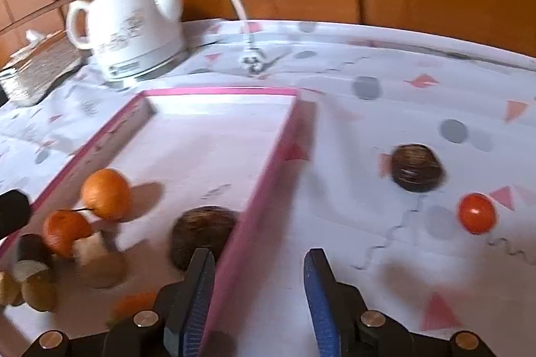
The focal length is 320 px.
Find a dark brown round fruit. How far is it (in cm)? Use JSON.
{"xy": [415, 168], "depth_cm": 21.6}
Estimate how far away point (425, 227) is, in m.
0.198
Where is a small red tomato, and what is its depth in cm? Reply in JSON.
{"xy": [476, 211], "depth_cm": 18.0}
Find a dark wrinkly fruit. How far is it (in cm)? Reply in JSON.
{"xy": [202, 227], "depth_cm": 18.8}
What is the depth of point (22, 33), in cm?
81.5
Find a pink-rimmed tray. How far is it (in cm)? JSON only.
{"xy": [188, 147], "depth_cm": 29.5}
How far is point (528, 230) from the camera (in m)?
0.175
